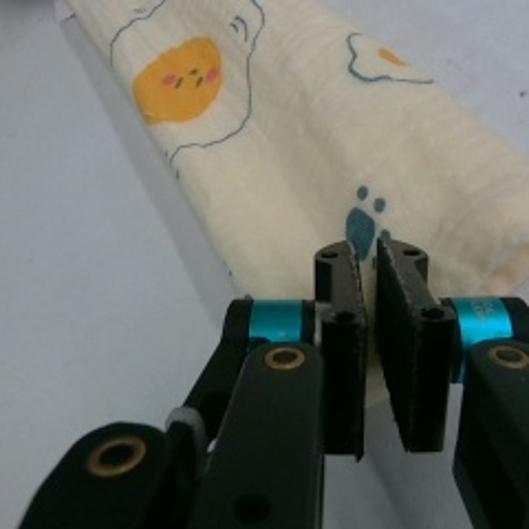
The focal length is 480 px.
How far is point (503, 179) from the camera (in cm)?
10.1
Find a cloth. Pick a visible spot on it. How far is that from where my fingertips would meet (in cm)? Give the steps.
Where the fingertips would meet: at (354, 291), depth ≈ 11.2 cm
Cloth: at (322, 148), depth ≈ 13.0 cm
Forward = object depth - fingertip depth = 13.0 - 11.2 = 1.8 cm
Right of the fingertips ≈ -0.7 cm
Down from the fingertips ≈ -3.8 cm
Total distance = √(forward² + right² + down²) = √(1.8² + (-0.7)² + (-3.8)²) = 4.3 cm
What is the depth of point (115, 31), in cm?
19.8
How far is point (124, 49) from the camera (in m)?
0.191
